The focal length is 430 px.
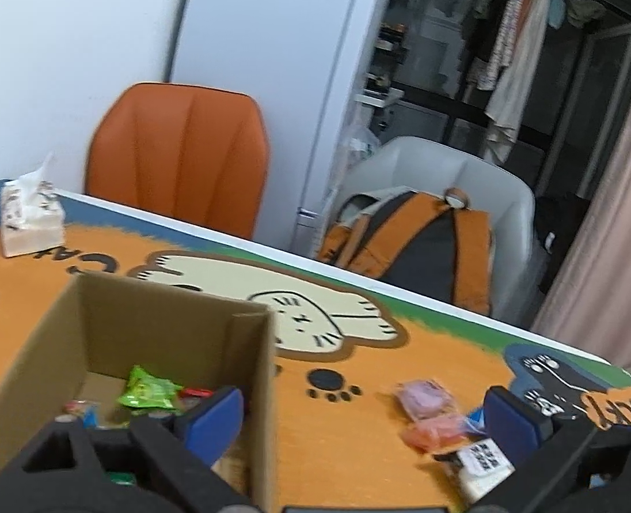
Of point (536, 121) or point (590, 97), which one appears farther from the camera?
point (536, 121)

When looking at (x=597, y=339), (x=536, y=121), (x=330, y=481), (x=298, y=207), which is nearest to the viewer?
(x=330, y=481)

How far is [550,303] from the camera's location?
63.80 inches

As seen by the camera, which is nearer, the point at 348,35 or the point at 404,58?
the point at 348,35

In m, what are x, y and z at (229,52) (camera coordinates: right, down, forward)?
(-0.251, -0.567, 1.090)

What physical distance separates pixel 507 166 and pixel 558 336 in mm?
1929

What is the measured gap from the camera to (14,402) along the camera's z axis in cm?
18.9

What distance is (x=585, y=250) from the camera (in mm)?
1474

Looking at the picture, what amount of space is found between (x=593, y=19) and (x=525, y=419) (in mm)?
3174

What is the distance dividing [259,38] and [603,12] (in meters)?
2.35

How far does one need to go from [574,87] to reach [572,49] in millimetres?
338

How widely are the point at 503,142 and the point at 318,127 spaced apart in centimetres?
173.9

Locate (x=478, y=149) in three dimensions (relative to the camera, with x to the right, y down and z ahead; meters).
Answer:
(1.216, -0.833, 3.044)

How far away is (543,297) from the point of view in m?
1.72

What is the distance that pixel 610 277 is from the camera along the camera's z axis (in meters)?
1.47

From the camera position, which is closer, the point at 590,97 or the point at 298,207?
the point at 298,207

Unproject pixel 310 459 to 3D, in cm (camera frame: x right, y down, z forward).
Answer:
(-0.7, 15.7, 31.1)

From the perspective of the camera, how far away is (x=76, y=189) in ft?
3.15

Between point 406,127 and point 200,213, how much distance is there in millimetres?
2413

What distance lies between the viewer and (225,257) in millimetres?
579

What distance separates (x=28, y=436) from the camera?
8.03 inches

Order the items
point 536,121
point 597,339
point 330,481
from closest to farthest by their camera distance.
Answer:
point 330,481 → point 597,339 → point 536,121

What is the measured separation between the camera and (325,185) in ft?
3.96
